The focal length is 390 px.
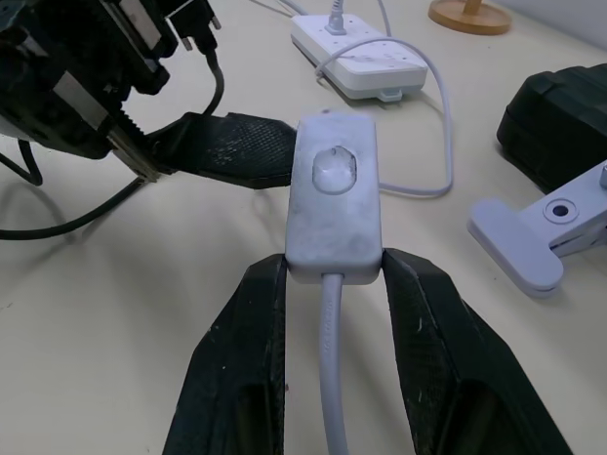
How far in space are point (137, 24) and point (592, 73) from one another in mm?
305

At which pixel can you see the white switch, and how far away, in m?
(332, 205), 0.104 m

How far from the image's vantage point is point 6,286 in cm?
20.0

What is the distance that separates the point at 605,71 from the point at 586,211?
12.6 cm

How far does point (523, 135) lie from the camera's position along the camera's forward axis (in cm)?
29.4

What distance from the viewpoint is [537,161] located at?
290 mm

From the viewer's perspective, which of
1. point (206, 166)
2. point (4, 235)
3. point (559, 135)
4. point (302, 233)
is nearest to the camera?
point (302, 233)

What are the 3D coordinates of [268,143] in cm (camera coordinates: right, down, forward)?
(-1.3, -3.1, 14.2)

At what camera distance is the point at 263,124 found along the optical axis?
0.15 metres

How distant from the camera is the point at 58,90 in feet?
0.37

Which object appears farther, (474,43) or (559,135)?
(474,43)

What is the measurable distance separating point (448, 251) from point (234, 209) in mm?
138

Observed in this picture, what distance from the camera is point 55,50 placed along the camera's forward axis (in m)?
0.11

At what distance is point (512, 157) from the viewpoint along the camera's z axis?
31.6 cm

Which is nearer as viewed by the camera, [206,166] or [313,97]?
[206,166]

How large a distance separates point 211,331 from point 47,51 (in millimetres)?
98

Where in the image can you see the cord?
(332, 385)

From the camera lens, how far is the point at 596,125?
24.5 cm

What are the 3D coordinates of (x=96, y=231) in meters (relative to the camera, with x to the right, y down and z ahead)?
(-0.126, 0.003, 0.229)
